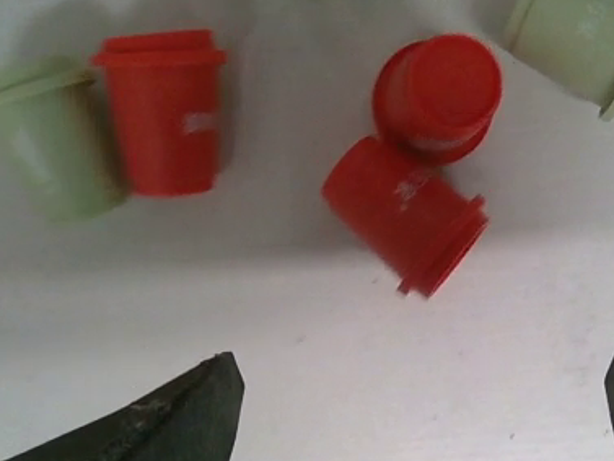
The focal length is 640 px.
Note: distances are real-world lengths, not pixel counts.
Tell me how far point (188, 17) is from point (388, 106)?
0.220ft

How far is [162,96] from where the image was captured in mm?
174

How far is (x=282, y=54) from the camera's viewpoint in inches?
7.78

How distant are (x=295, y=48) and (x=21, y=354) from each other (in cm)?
13.0

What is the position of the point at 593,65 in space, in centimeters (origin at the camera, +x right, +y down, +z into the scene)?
(7.6, -4.4, 16.5)

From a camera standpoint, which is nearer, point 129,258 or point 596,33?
point 596,33

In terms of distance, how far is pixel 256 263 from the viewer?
204 millimetres

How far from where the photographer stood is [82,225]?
0.208 meters

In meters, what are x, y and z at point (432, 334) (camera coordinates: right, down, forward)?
(0.040, 0.034, 0.201)

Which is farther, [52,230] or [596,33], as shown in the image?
[52,230]

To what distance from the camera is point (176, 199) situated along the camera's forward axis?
0.670 feet

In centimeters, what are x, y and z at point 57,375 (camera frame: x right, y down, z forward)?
(-8.0, 4.7, 21.3)

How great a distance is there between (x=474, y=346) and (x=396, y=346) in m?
0.025

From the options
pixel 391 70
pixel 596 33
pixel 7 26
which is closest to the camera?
pixel 596 33

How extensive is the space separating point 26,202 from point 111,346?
0.051 m

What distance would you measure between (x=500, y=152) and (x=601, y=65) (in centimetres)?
4.0

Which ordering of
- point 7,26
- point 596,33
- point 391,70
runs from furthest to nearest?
point 7,26 → point 391,70 → point 596,33

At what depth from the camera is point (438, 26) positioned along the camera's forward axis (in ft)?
0.632

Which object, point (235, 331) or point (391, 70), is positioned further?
point (235, 331)

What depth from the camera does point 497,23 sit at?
191 mm

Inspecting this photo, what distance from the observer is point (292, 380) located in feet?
0.677

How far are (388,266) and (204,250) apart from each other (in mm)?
60

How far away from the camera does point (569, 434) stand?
199mm
